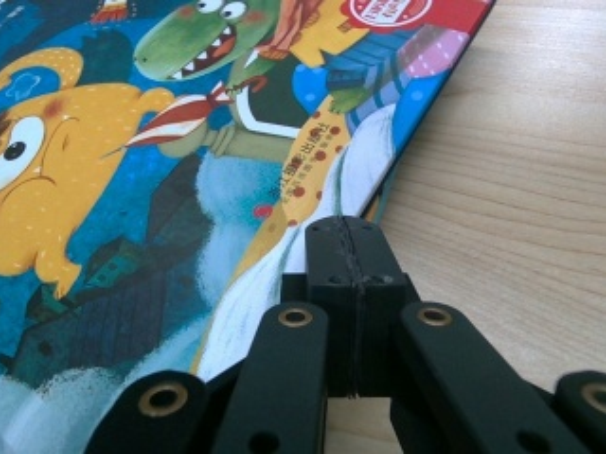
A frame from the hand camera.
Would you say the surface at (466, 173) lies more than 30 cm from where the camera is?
nope
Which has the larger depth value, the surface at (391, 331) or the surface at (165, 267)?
surface at (165, 267)
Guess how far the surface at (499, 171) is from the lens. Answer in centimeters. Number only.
14.4
